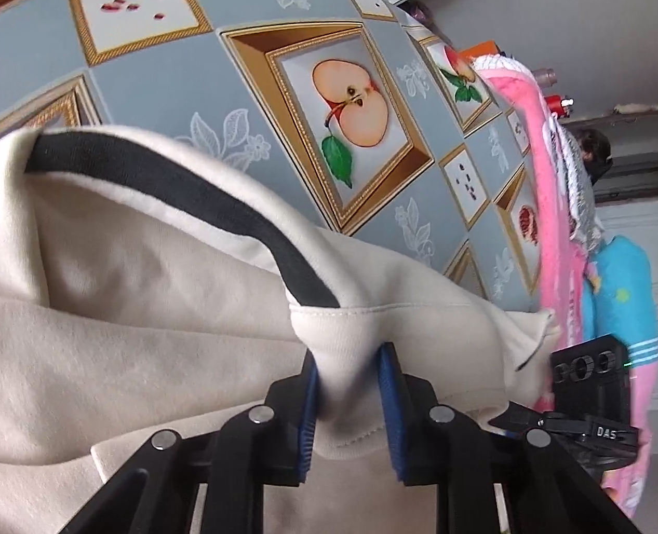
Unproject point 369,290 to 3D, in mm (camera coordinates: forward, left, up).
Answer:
(121, -15, -9)

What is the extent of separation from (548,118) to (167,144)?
0.78m

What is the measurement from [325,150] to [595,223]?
133.1 centimetres

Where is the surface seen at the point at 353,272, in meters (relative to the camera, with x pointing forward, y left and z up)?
(0.122, -0.010, -0.002)

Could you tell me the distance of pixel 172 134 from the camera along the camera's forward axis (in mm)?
112

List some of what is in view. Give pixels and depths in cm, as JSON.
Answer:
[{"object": "fruit-print tablecloth", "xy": [242, 12], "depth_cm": 13.3}, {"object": "cream garment", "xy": [102, 282], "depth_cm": 8.0}]

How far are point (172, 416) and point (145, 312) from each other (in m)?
0.04

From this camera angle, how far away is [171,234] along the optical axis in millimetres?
103

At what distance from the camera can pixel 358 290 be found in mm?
117

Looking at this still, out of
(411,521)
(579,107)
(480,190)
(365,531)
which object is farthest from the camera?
(579,107)

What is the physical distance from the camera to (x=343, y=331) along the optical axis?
0.11 m

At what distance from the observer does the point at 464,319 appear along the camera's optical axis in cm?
13.4

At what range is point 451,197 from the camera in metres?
0.25

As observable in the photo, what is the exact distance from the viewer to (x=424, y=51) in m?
0.26

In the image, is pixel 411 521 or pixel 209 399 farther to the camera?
pixel 411 521

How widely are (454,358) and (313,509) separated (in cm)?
9.8

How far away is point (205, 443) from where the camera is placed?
0.07 meters

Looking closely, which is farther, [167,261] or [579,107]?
[579,107]
